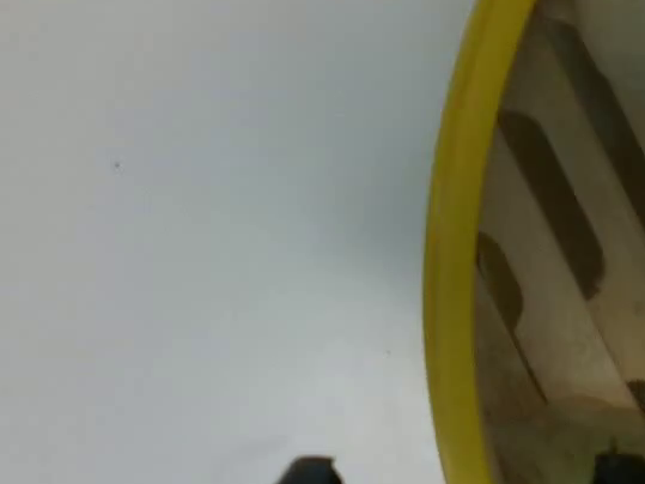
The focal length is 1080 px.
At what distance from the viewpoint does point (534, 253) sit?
197 mm

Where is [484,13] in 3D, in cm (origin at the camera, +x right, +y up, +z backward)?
(2.5, 3.5, -16.5)

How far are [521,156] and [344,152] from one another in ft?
0.147

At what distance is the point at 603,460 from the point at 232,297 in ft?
0.429

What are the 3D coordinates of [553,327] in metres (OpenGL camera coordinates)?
(0.043, -0.016, -0.196)

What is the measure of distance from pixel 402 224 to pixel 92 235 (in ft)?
0.217

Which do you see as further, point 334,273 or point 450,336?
point 334,273

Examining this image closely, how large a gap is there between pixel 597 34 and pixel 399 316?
82 millimetres

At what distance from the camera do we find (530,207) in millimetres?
196

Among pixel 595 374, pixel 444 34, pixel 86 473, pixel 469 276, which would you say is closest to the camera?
pixel 469 276

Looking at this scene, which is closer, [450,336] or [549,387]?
[450,336]

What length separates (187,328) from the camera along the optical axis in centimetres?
23.6

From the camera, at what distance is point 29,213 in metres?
0.239

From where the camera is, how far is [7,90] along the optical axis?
23.7cm

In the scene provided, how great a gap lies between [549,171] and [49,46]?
109 mm

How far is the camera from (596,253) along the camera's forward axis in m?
0.196

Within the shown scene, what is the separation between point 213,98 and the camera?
9.03 inches

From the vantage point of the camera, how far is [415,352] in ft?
0.749

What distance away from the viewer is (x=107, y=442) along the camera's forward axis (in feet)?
0.794

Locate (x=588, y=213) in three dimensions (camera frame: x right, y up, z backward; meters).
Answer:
(0.049, 0.005, -0.195)

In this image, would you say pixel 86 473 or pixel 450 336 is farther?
pixel 86 473

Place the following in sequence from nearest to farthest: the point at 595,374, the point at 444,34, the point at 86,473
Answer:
1. the point at 595,374
2. the point at 444,34
3. the point at 86,473

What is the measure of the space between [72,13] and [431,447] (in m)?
0.118
